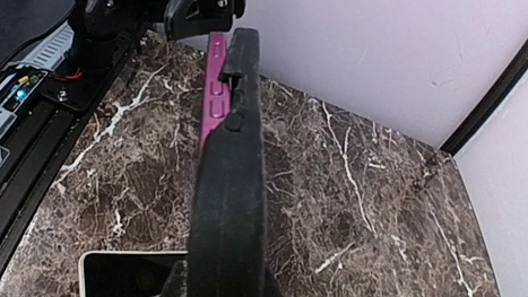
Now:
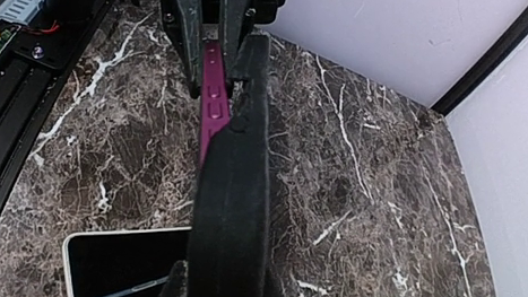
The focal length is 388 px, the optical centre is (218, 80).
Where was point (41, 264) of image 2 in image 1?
[58, 277]
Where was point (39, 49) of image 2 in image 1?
[63, 92]
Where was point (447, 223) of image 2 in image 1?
[453, 255]
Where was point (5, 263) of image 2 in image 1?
[25, 274]
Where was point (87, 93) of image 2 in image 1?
[106, 133]
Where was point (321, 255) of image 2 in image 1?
[323, 283]
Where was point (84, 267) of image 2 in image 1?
[97, 281]
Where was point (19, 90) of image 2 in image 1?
[45, 128]
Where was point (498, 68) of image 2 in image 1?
[502, 104]
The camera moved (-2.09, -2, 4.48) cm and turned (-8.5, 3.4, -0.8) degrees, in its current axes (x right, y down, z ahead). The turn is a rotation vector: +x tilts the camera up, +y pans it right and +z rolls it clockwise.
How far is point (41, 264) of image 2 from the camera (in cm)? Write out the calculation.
Same point in image 1: (58, 277)
Lens distortion: too large to triangulate
Depth: about 27.7 cm
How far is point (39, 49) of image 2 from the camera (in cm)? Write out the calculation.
Same point in image 1: (63, 92)
Lens distortion: too large to triangulate
Depth: about 41.8 cm
